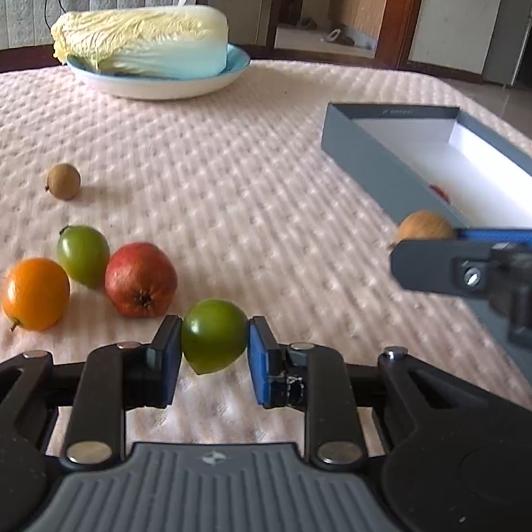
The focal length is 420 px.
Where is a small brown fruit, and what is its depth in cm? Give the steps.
Location: (63, 181)
Endpoints: (62, 161), (62, 200)
Apparent size = 200 - 161 = 39 px
Actual size ≈ 2.5 cm
Distance from the camera = focal length * actual size / apparent size = 420 * 2.5 / 39 = 26.9 cm
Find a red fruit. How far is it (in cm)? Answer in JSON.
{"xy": [141, 279], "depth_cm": 18.3}
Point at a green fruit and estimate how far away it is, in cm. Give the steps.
Location: (215, 334)
Endpoints: (214, 299), (214, 372)
Apparent size = 372 - 299 = 73 px
Actual size ≈ 2.7 cm
Distance from the camera = focal length * actual size / apparent size = 420 * 2.7 / 73 = 15.5 cm
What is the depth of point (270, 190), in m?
0.295
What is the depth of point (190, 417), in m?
0.158
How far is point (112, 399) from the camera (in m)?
0.077
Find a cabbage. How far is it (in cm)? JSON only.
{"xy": [143, 37], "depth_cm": 40.0}
